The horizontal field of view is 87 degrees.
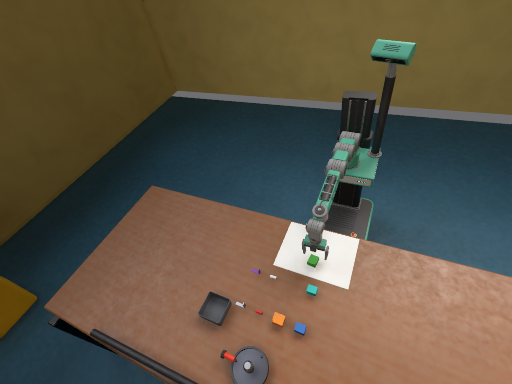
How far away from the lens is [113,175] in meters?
3.67

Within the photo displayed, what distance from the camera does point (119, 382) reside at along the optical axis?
1969mm

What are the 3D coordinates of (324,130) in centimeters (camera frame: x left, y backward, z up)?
(-91.8, -359.7, 82.4)

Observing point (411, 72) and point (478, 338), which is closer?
point (478, 338)

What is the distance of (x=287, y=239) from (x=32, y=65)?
138.07 inches

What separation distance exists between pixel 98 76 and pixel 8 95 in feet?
3.67

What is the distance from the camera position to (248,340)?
130.5 centimetres

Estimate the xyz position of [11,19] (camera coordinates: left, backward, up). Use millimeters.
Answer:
(2547, -2797, 1797)

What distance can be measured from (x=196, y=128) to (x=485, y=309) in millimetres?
3830

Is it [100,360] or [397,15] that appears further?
[397,15]

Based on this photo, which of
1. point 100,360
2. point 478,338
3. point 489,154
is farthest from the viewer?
point 489,154

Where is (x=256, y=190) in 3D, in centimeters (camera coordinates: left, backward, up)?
(-0.6, -305.2, 1.7)

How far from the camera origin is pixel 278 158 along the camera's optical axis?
132.41 inches

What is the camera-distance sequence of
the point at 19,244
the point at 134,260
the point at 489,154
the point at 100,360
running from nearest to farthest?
the point at 134,260 < the point at 100,360 < the point at 489,154 < the point at 19,244

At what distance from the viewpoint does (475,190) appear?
8.488 ft

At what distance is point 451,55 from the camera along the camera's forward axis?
3.04 meters

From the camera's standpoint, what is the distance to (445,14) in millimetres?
2810

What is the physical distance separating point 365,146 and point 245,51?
294.5 centimetres

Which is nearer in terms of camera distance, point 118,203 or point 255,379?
point 255,379

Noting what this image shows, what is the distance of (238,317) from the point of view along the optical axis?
1385 millimetres

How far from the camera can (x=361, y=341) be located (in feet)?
4.03

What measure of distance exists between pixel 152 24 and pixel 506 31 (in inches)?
182.31

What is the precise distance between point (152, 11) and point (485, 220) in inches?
199.56
